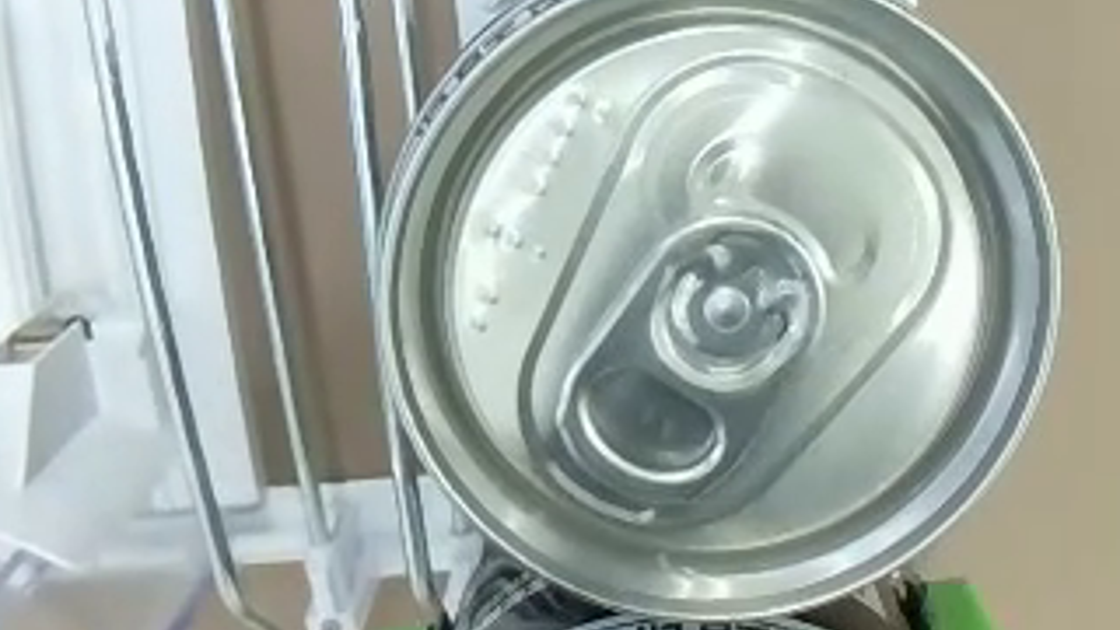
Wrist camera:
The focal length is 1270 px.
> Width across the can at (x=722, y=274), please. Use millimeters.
56
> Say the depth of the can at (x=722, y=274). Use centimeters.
9.9
